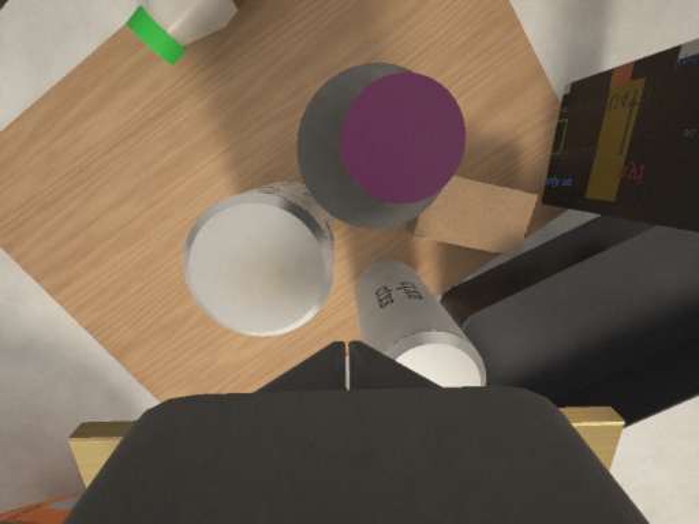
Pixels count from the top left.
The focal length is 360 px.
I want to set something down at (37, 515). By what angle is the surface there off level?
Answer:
58°
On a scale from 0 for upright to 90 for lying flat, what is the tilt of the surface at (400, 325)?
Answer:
0°
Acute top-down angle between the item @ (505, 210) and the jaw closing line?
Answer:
13°
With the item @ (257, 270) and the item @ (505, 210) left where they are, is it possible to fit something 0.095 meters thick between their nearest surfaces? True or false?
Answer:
false
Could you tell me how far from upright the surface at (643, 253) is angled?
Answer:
90°
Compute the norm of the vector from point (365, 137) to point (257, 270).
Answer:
0.089 meters
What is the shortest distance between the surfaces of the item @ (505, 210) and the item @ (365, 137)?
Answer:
0.018 meters
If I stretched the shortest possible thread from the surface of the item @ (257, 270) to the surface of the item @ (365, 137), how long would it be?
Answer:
0.006 meters
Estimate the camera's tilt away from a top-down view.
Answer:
15°
